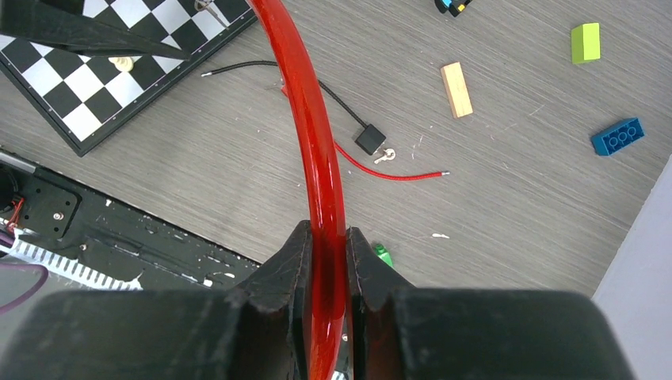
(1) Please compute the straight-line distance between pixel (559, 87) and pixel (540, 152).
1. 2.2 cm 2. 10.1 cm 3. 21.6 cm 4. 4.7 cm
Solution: 2
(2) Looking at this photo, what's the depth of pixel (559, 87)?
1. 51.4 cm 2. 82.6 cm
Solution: 1
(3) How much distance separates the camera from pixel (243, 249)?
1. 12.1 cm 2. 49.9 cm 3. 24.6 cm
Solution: 2
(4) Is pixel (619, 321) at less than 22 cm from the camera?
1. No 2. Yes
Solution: 1
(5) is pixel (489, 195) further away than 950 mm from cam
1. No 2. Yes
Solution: 1
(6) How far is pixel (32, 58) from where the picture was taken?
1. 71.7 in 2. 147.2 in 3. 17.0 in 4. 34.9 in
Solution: 3
